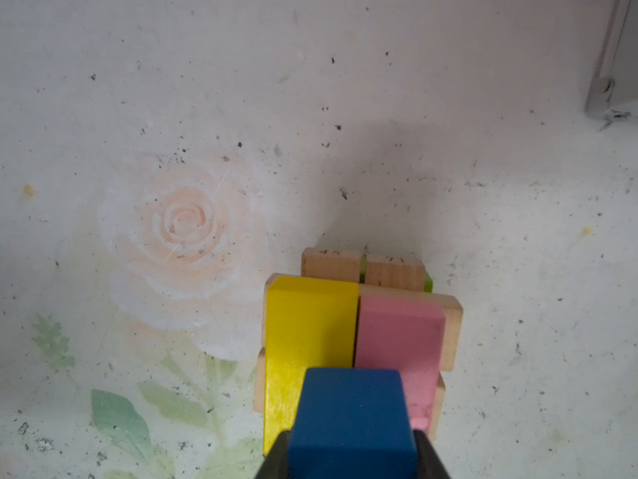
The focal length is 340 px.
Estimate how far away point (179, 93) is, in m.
0.169
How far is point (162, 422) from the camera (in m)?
0.209
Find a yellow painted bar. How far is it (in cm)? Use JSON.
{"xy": [308, 307], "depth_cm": 11.0}
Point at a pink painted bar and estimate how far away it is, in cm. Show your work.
Pixel: (399, 325)
Edge pixels: (355, 359), (438, 368)
Apparent size = √((438 - 355)² + (368 - 359)²) = 83 px
True size ≈ 2.8 cm
Distance = focal length · true size / apparent size = 340 · 2.8 / 83 = 11.5 cm
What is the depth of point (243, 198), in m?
0.178
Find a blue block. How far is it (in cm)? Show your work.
Pixel: (352, 453)
Edge pixels: (288, 454), (416, 454)
Apparent size = 416 - 288 = 128 px
True size ≈ 3.0 cm
Distance = focal length · true size / apparent size = 340 · 3.0 / 128 = 8.0 cm
